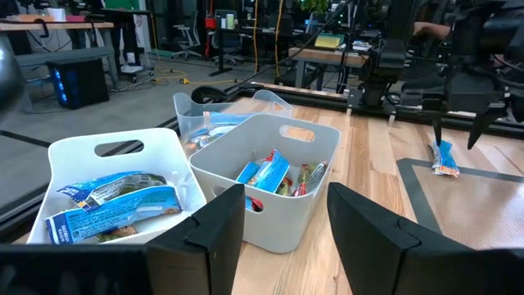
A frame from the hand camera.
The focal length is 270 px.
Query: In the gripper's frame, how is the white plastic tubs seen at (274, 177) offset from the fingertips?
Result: Right by 3 millimeters, down by 99 millimeters, forward by 223 millimeters
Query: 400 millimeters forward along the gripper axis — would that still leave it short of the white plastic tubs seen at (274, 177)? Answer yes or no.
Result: No
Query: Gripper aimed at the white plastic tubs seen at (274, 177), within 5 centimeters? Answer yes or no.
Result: No
